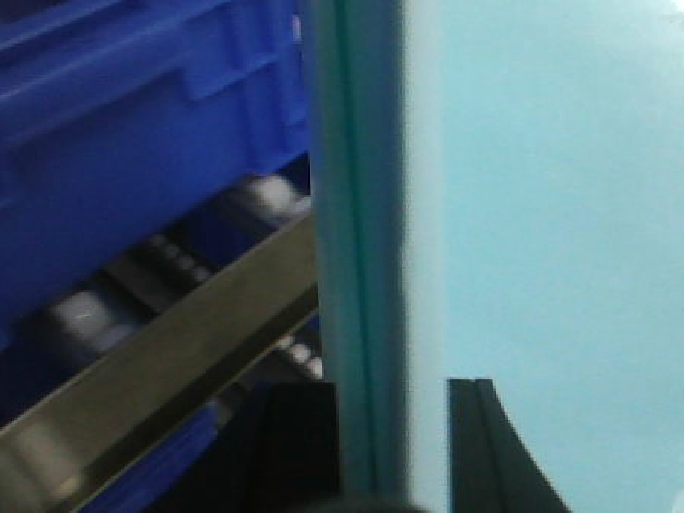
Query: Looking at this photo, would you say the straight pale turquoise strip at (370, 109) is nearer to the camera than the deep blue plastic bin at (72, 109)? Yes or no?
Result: yes
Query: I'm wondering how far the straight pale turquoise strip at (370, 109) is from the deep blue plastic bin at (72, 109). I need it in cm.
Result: approximately 30.5 centimeters
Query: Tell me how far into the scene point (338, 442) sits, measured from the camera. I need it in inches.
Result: approximately 3.6 inches
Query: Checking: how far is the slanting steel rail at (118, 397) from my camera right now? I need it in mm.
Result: approximately 421 millimeters
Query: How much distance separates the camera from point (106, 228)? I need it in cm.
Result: approximately 42.2 centimeters
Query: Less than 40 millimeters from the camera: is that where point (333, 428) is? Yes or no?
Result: no
